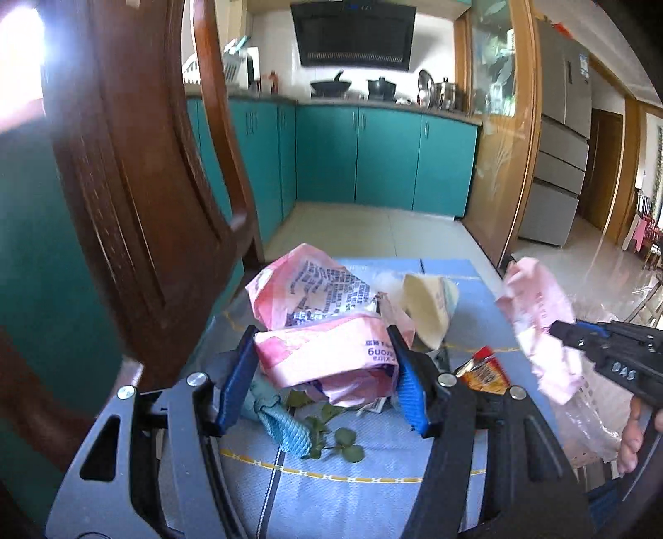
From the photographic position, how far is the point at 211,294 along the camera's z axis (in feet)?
0.834

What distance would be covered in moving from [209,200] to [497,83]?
5.965 ft

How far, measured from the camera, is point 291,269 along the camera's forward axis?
0.116 m

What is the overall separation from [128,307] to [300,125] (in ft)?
5.578

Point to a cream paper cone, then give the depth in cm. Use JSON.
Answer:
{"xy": [429, 311], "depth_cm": 25.5}

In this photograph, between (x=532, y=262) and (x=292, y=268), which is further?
(x=532, y=262)

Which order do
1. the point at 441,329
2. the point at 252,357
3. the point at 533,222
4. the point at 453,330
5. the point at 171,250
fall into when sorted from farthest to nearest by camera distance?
the point at 533,222 > the point at 453,330 > the point at 441,329 > the point at 171,250 > the point at 252,357

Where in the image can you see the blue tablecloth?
[351, 489]

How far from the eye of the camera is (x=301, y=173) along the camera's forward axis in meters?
1.714

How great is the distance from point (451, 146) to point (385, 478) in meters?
1.839

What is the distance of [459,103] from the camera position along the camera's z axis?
1502 mm

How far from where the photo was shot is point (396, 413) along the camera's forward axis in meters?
0.211

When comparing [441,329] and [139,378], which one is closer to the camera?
[139,378]

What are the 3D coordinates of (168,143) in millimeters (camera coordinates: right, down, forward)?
(-149, -120, 195)

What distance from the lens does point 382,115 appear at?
1.421 m

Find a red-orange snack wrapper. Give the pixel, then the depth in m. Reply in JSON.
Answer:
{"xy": [483, 372], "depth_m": 0.200}

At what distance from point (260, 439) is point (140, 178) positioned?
9.81 inches

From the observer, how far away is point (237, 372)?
7.8 centimetres

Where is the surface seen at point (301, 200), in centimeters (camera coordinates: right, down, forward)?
(-14.6, -48.9, 183.0)

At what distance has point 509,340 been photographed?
266mm
